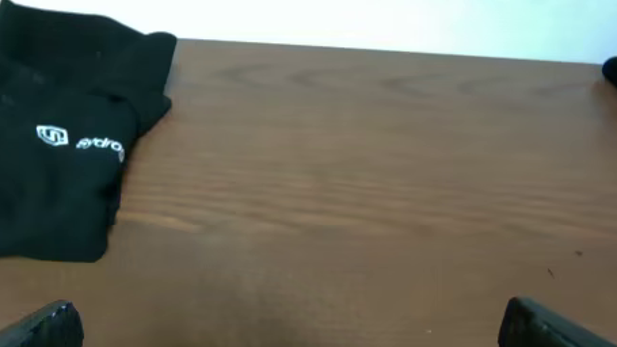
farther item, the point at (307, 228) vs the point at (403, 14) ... The point at (403, 14)
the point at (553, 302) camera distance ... 31.0 centimeters
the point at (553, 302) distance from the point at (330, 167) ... 19.7 centimeters
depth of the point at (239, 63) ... 54.3 centimeters
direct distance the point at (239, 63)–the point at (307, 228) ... 28.6 centimeters
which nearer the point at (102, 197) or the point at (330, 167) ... The point at (102, 197)
